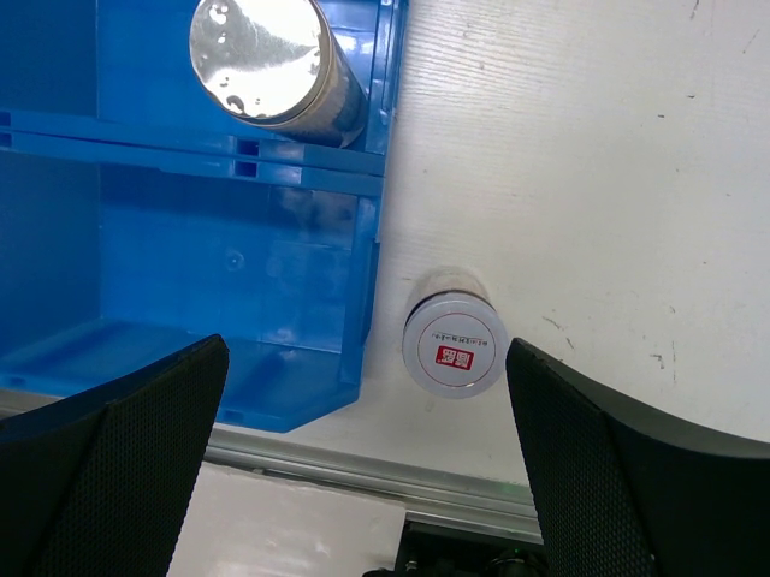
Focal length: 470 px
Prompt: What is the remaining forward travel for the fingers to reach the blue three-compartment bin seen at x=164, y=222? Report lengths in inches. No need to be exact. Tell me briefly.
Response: Roughly 8 inches.

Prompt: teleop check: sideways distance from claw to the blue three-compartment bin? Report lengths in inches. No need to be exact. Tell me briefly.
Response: Approximately 7 inches left.

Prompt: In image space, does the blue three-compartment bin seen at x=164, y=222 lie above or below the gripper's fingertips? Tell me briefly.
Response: The blue three-compartment bin seen at x=164, y=222 appears above the gripper's fingertips in the picture.

